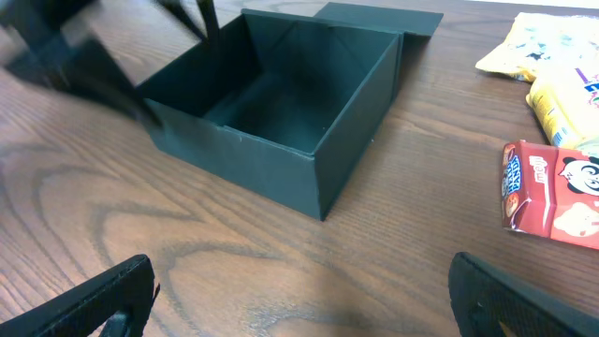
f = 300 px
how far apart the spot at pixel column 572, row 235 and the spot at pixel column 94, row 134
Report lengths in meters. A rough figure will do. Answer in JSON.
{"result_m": 0.47}
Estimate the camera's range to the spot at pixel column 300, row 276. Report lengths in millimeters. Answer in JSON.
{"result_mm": 226}
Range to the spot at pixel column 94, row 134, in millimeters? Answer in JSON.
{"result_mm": 373}
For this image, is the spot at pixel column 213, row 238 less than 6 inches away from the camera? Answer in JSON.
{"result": false}
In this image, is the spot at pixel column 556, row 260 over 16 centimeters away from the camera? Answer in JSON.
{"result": true}
